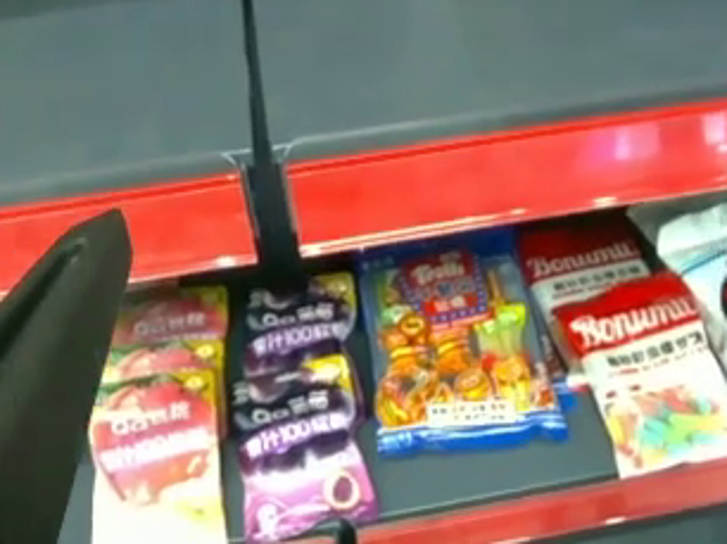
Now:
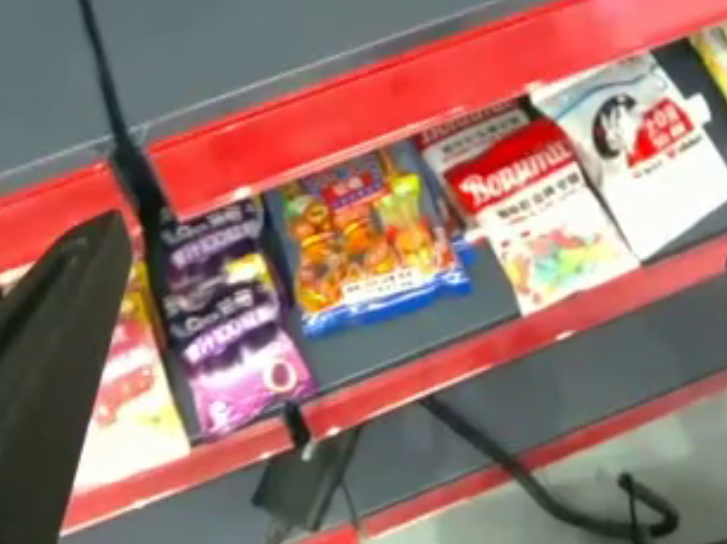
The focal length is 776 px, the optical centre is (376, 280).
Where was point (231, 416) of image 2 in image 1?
[280, 525]
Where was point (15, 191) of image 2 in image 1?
[137, 186]
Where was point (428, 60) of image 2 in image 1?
[610, 131]
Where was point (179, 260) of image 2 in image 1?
[259, 347]
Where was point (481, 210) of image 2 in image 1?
[589, 353]
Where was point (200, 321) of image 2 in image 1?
[268, 415]
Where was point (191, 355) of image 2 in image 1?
[251, 448]
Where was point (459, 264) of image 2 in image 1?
[558, 407]
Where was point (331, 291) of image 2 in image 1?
[414, 408]
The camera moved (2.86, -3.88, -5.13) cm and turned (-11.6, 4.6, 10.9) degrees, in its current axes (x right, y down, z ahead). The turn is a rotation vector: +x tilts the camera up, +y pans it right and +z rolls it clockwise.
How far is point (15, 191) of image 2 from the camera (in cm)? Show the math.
In image 1: (137, 186)
Lens distortion: small
Without the rotation = (137, 186) rotated by (11.6, -4.6, -10.9) degrees = (25, 73)
Parallax in y = 73 - 191 = -118 px
Pixels from centre = 73 - 280 = -207 px
Depth = (focal length * move down - pixels from centre * move ahead) / parallax = (776 * (-3.88) - (-207) * (-5.13)) / (-118) = (-3010.88 - 1061.91) / (-118) = -4072.79 / (-118) = 34.5 cm
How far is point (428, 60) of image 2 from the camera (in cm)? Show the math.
In image 1: (610, 131)
Lens distortion: small
Without the rotation = (610, 131) rotated by (11.6, -4.6, -10.9) degrees = (508, -74)
Parallax in y = -74 - 60 = -134 px
Pixels from centre = -74 - 280 = -354 px
Depth = (focal length * move down - pixels from centre * move ahead) / parallax = (776 * (-3.88) - (-354) * (-5.13)) / (-134) = (-3010.88 - 1816.02) / (-134) = -4826.9 / (-134) = 36.0 cm
